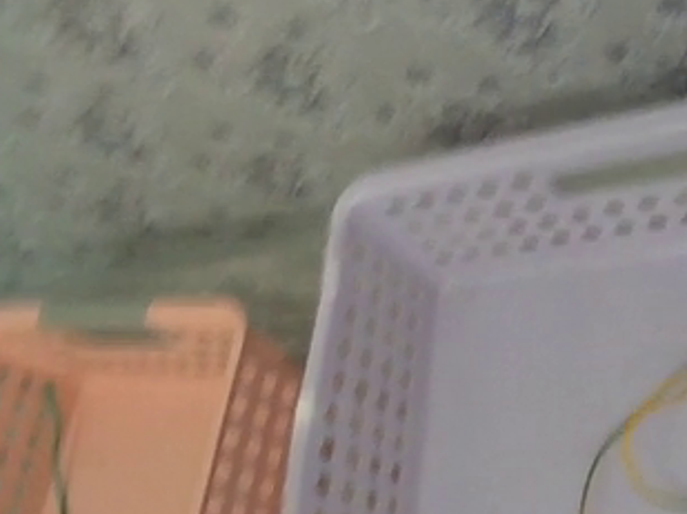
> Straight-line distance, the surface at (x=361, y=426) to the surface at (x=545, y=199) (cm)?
12.3 cm
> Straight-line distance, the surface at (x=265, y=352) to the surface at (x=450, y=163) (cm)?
11.8 cm
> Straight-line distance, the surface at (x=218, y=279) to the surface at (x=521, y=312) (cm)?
21.2 cm
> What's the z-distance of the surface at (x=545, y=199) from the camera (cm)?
36.0 cm
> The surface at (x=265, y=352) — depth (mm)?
397 mm
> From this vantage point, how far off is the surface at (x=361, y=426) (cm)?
36.8 cm
